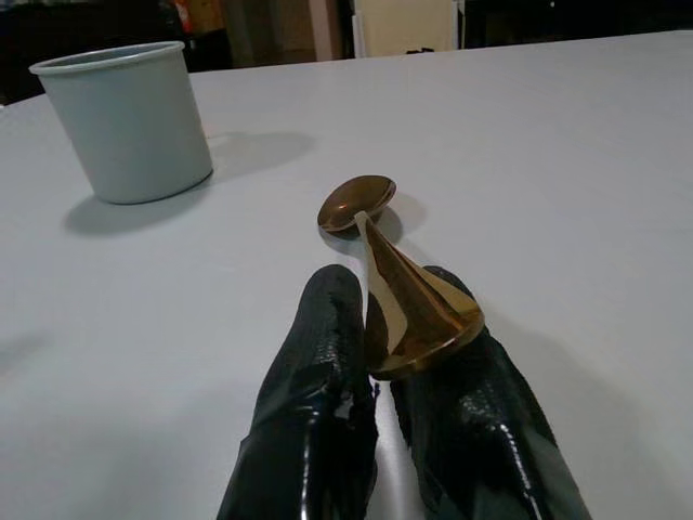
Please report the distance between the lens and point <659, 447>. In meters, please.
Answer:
The estimated depth of point <659, 447> from the camera is 0.101 metres.
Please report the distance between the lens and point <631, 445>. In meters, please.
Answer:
The estimated depth of point <631, 445> from the camera is 0.102 metres.
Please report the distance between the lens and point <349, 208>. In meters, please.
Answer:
The estimated depth of point <349, 208> from the camera is 0.199 metres.
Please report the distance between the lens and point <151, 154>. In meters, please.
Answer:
The estimated depth of point <151, 154> from the camera is 0.246 metres.
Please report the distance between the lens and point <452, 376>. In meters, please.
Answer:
The estimated depth of point <452, 376> from the camera is 0.065 metres.
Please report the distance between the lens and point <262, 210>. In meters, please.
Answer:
The estimated depth of point <262, 210> from the camera is 0.232 metres.
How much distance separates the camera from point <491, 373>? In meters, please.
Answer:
Seen from the camera, point <491, 373> lies at a depth of 0.064 metres.
